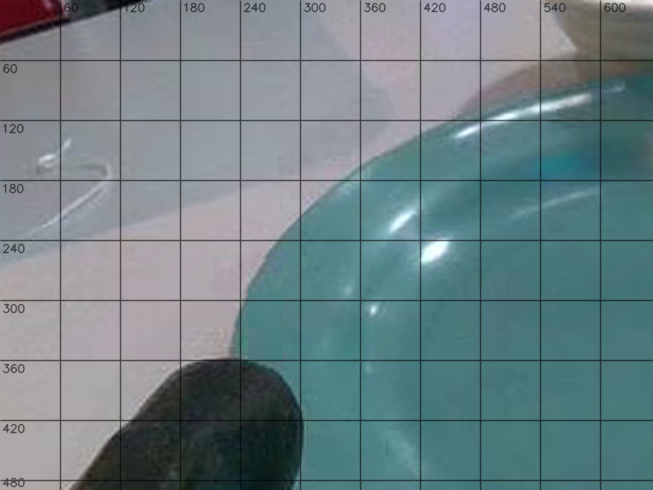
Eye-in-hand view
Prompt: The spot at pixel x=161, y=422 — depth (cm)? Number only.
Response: 8.1

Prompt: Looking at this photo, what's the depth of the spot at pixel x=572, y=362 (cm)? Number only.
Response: 23.1

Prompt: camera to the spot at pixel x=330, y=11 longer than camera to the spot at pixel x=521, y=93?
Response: Yes

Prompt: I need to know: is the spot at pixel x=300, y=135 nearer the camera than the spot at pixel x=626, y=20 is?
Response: No

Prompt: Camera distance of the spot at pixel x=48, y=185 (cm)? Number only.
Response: 44.4

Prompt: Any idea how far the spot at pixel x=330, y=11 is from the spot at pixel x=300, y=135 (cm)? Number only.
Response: 17.7

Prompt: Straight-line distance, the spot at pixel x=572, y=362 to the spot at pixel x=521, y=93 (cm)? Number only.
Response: 18.7

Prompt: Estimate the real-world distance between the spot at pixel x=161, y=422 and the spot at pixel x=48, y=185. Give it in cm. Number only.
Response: 38.5

